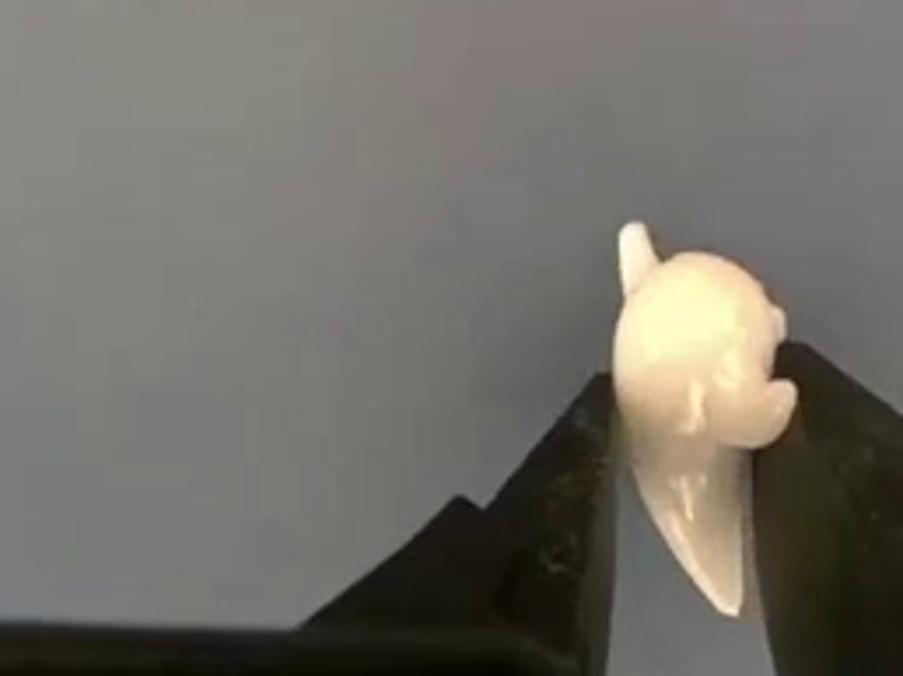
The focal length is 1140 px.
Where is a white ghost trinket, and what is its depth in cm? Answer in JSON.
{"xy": [698, 401], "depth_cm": 9.9}
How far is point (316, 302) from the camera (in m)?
0.112
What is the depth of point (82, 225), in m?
0.111
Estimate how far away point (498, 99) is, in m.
0.111
